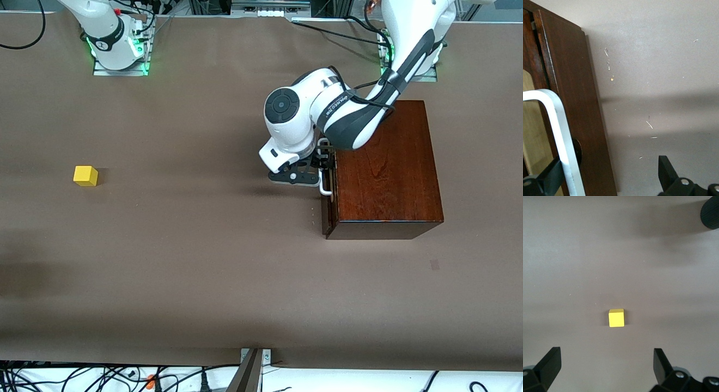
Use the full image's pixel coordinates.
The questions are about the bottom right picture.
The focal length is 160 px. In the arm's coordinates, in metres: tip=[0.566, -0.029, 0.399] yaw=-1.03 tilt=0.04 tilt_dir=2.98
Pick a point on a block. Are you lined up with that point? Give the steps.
Block: at (616, 318)
Spot straight below the gripper: (618, 295)
Gap right in the picture ≈ -0.005 m
Gap up in the picture ≈ -0.068 m
Picture right, in the arm's axes = (cos(yaw), sin(yaw)) = (cos(-1.03), sin(-1.03)) = (0.515, -0.857)
Picture up, in the arm's axes = (-sin(yaw), cos(yaw)) = (0.857, 0.515)
Move = gap right × picture right + gap up × picture up = -0.005 × (0.515, -0.857) + (-0.068) × (0.857, 0.515) = (-0.061, -0.031) m
New position = tip + move = (0.566, -0.029) + (-0.061, -0.031) = (0.505, -0.060) m
Length of the move = √((-0.061)² + (-0.031)²) = 0.068 m
Lined up (within 0.02 m)? 0.068 ≥ 0.02, so no
